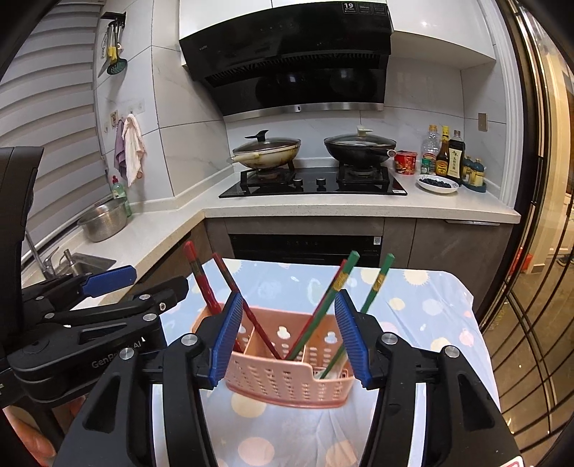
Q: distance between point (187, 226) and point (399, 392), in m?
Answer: approximately 0.804 m
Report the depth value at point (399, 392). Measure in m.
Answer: approximately 0.052 m
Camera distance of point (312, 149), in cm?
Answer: approximately 119.3 cm
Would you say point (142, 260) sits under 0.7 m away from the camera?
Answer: yes
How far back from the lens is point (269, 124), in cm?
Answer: approximately 115.9 cm
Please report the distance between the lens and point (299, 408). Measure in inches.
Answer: approximately 9.9 in
